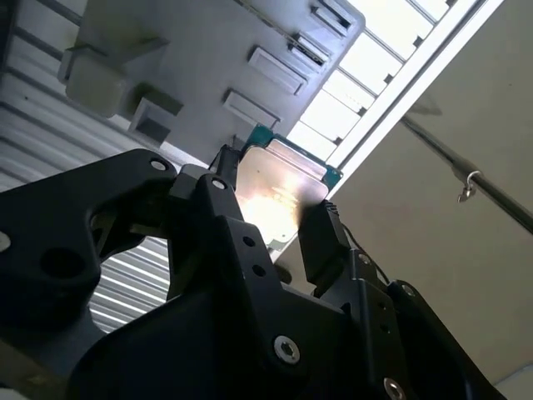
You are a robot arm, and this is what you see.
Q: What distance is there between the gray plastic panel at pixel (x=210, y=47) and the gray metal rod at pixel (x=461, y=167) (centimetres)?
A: That's roughly 41.7 centimeters.
